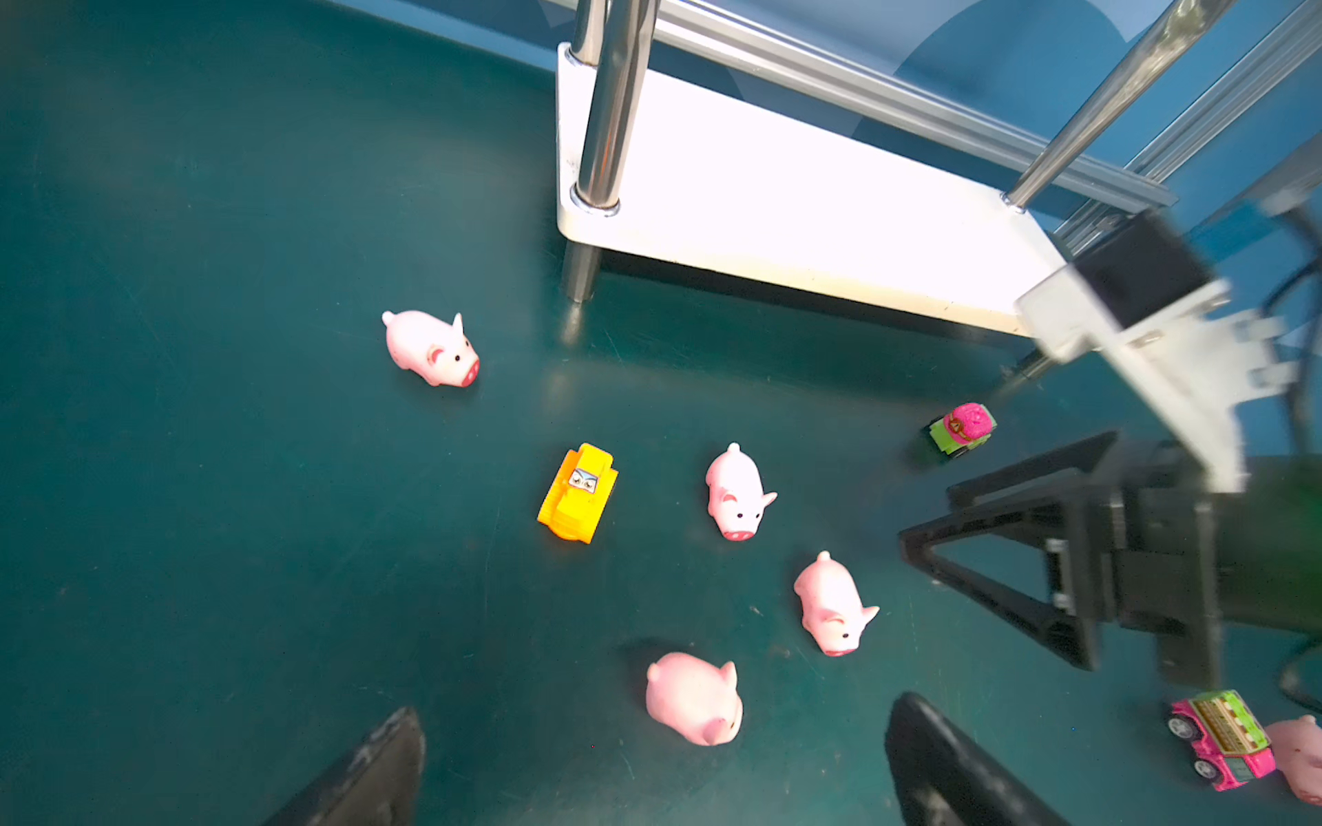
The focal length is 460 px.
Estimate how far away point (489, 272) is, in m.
0.30
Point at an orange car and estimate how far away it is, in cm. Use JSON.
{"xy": [579, 493], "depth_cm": 22.4}
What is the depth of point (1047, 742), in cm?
27.2
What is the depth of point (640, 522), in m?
0.26
